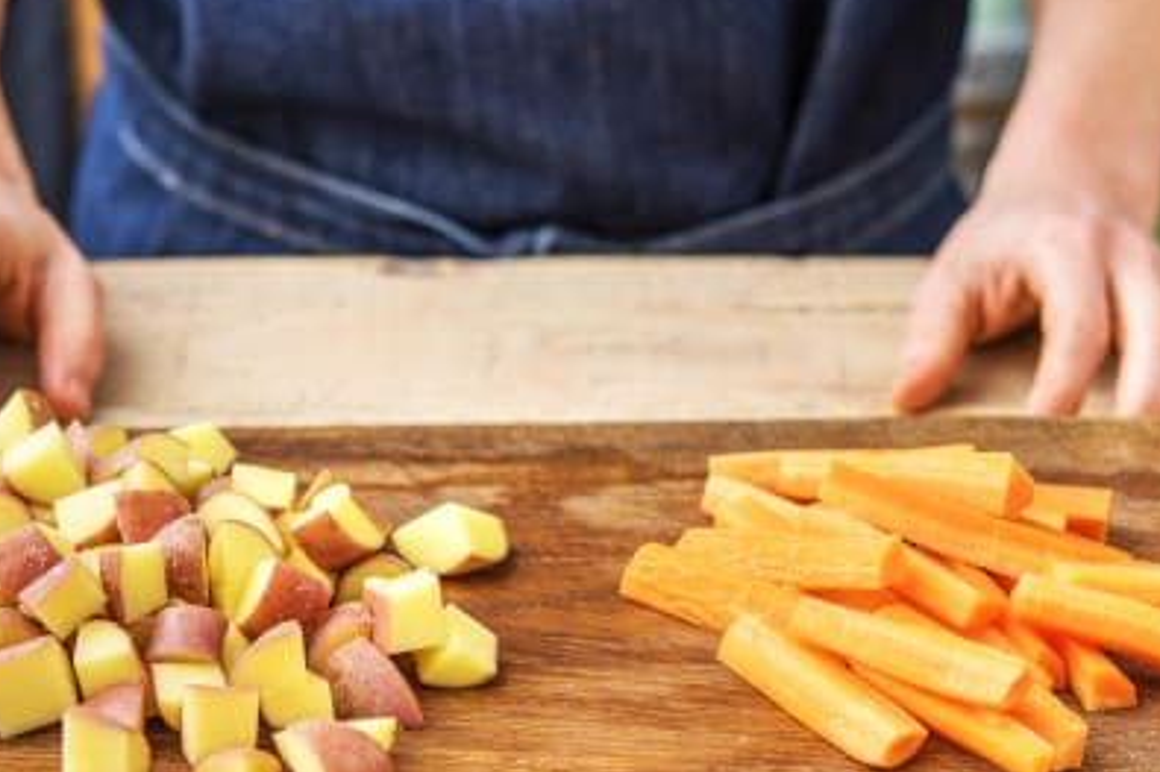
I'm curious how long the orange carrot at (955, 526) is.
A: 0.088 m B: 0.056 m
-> A
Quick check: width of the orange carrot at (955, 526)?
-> 0.015 m
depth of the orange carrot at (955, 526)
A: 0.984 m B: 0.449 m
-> A
